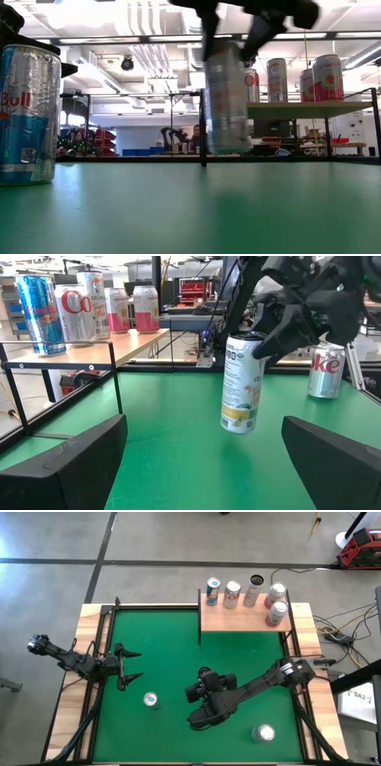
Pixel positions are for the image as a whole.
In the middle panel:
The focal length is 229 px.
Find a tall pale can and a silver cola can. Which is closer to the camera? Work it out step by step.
Tall pale can: at (240, 382), depth ~ 31.5 cm
Silver cola can: at (326, 369), depth ~ 52.3 cm
Compare the depths: 31.5 < 52.3
Closer to the camera: tall pale can
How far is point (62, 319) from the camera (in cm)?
44.4
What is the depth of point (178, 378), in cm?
70.9
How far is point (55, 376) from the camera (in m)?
2.321
